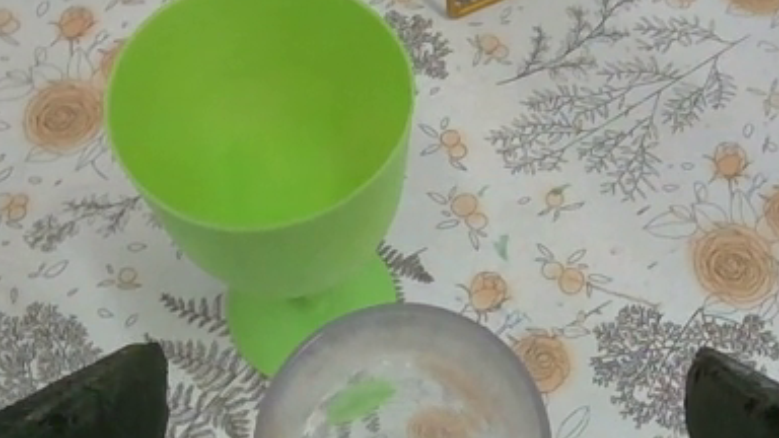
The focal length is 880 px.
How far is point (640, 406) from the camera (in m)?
0.375
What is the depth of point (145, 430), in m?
0.137
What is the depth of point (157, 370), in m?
0.145
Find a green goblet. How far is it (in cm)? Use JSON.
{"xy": [264, 86], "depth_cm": 28.6}
